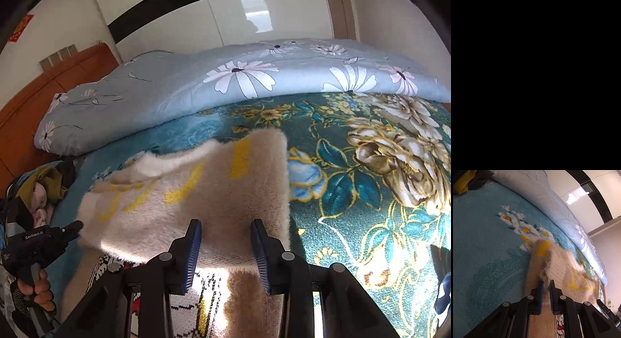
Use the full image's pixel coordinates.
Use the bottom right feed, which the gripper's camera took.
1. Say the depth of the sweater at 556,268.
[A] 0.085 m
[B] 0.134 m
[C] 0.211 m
B
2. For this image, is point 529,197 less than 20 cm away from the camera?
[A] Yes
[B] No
B
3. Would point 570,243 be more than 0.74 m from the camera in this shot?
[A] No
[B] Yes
A
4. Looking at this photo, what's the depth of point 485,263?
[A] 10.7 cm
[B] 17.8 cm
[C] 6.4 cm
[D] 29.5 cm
A
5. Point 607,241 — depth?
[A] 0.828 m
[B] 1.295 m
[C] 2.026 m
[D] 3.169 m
C
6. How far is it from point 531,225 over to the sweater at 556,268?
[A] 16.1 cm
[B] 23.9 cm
A
